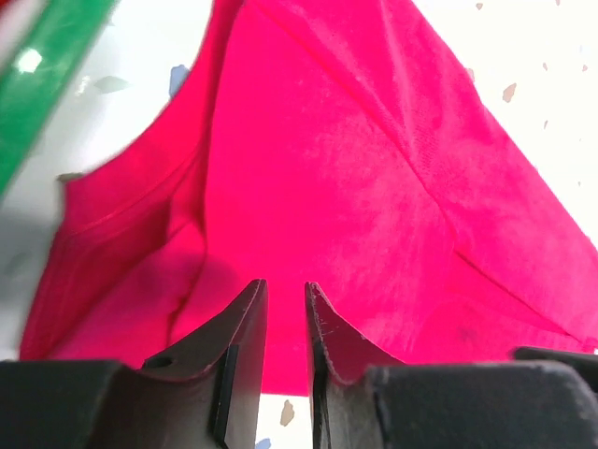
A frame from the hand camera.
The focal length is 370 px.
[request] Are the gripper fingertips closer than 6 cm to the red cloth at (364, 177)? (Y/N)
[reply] N
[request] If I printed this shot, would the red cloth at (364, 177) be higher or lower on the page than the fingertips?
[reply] higher
